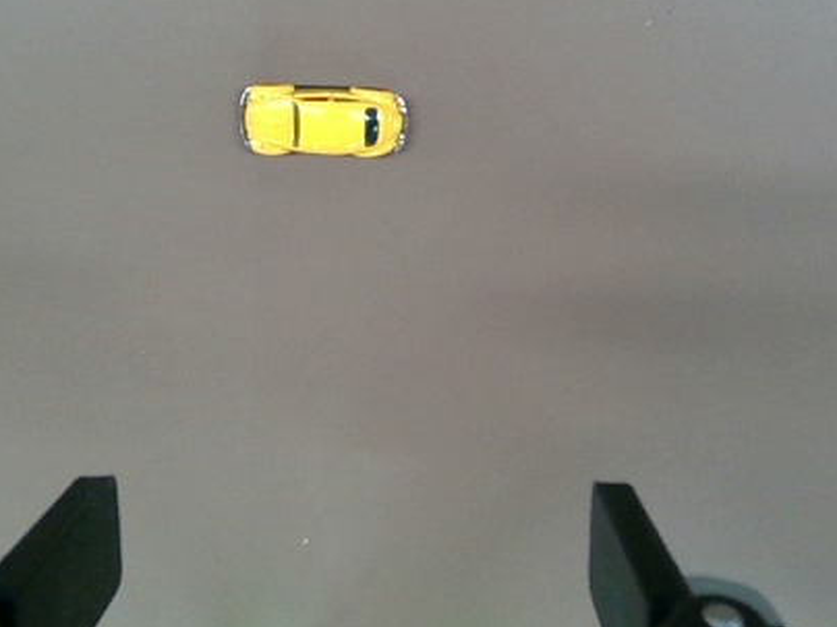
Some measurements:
| sideways move to the yellow beetle car (mm; use signs: + is left) | 48 |
| gripper advance to level with the yellow beetle car (mm) | 369 |
| the yellow beetle car vertical alignment error from the gripper's centerline, hand camera (mm; positive means down) | -74 |
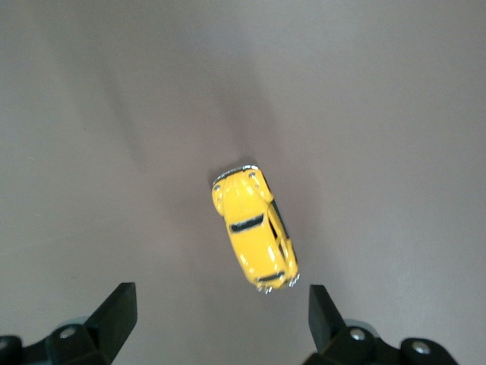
| sideways move to the yellow beetle car (mm; positive means left) | -11 |
| gripper advance to level with the yellow beetle car (mm) | 67 |
| the yellow beetle car vertical alignment error from the gripper's centerline, hand camera (mm; use signs: + is down) | -39 |
